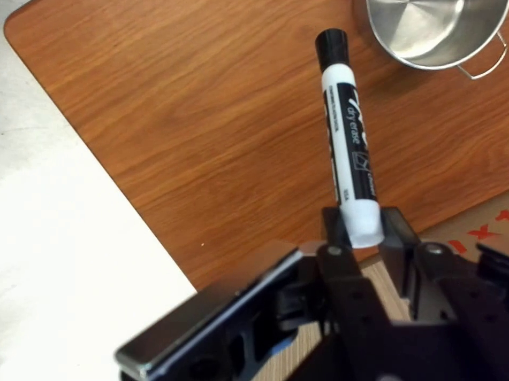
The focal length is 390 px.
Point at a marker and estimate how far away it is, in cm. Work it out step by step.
Position in the image: (337, 122)
Opposite edges: (329, 142), (366, 135)
Span in pixels = √((366 − 329)² + (142 − 135)²) = 38 px
Real span ≈ 1.6 cm
Depth = focal length × real span ÷ span in pixels = 390 × 1.6 ÷ 38 = 16.4 cm
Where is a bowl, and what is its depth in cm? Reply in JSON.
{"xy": [477, 41], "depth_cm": 28.4}
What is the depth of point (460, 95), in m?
0.346
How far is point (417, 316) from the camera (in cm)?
12.4
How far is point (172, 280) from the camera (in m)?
1.055
